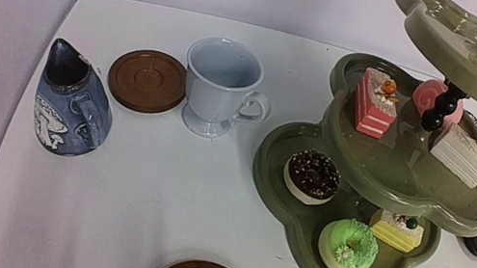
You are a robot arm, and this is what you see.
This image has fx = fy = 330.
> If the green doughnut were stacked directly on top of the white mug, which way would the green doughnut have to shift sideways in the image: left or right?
Left.
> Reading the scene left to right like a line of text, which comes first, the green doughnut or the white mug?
The white mug.
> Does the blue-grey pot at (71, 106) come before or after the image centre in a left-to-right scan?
Before.
